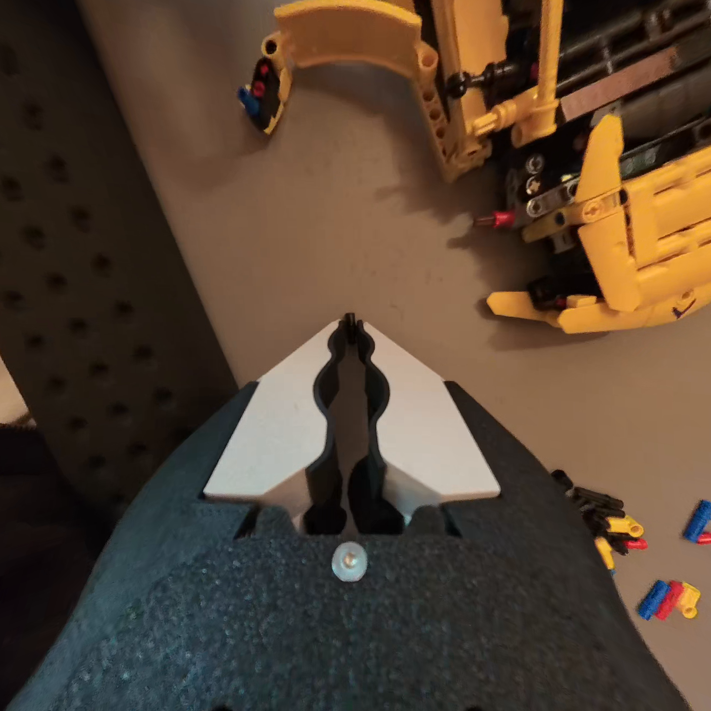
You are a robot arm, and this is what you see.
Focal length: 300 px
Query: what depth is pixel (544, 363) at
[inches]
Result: 6.1 in
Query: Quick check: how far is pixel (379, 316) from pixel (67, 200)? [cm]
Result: 14.7 cm
